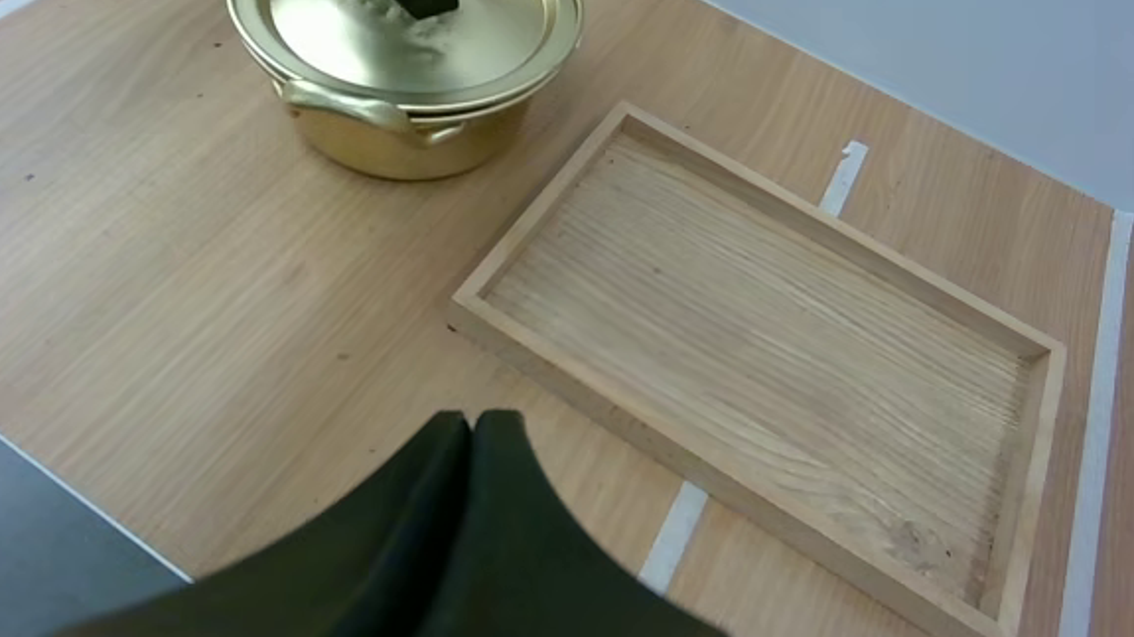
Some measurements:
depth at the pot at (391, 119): 31.4cm
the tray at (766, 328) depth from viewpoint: 37.6cm
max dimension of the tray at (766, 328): 26.3cm
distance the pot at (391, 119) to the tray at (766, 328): 20.4cm
